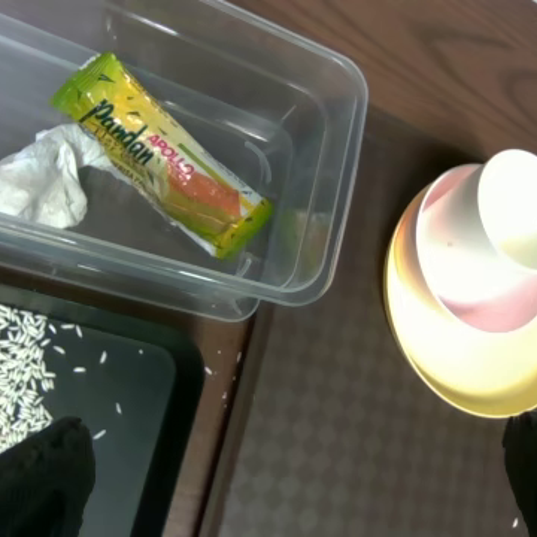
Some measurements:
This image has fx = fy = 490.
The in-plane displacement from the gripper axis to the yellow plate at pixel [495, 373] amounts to 15.4 cm to the right and 16.5 cm down.
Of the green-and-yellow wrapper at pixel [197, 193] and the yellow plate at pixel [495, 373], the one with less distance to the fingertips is the green-and-yellow wrapper.
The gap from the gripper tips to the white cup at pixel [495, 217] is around 24.3 cm.
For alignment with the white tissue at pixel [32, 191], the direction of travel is left.
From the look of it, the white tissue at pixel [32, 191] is 24.7 cm from the camera.
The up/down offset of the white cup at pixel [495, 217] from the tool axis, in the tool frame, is 2.9 cm down.
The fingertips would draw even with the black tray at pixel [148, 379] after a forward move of 15.8 cm.
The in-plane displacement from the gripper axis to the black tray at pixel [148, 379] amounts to 8.8 cm to the left and 11.3 cm down.
